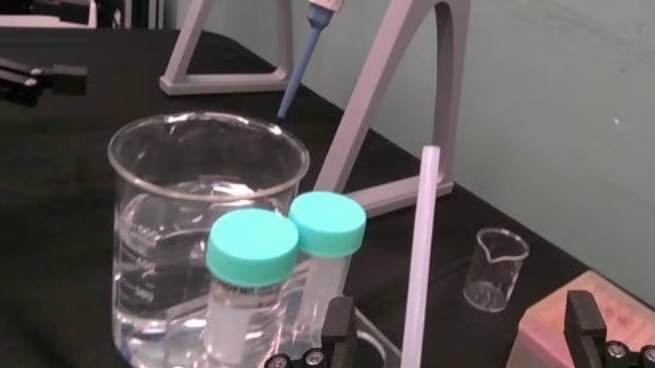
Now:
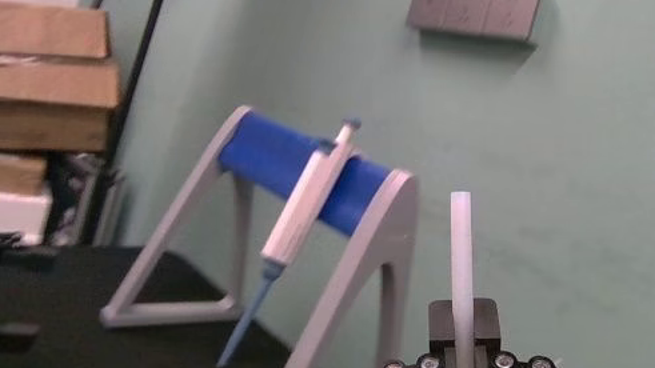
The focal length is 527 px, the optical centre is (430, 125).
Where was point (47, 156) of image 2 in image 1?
out of view
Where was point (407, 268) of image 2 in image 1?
[465, 11]
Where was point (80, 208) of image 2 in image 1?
[126, 9]
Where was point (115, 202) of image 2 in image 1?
[157, 4]
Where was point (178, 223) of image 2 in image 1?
out of view
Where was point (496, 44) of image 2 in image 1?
out of view
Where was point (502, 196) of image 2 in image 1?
out of view
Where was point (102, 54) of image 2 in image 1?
out of view
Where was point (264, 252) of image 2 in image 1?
out of view
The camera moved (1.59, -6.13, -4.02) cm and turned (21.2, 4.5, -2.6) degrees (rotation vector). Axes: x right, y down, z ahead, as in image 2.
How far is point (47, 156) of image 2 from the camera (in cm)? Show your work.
In image 1: out of view, so can't triangulate
Depth by eye ≈ 171.2 cm
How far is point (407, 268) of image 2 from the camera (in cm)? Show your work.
In image 1: (465, 11)
Lens distortion: small
Corrected for the turn = (465, 11) rotated by (-21.2, -4.5, 2.6) degrees = (424, 209)
Shift in y = 209 - 268 = -59 px
Pixels from centre = 209 - 125 = 84 px
Depth = (focal length × move down - pixels from centre × move ahead) / shift = (527 × (-6.13) - 84 × (-4.02)) / (-59) = (-3230.51 - (-337.68)) / (-59) = -2892.83 / (-59) = 49.0 cm
